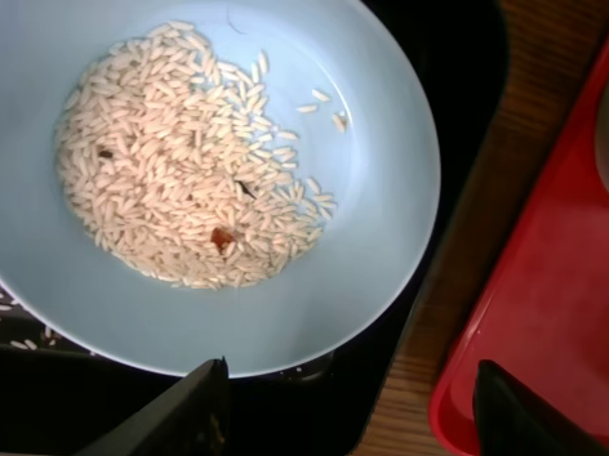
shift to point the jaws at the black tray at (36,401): 12.5 cm left, 6.0 cm down
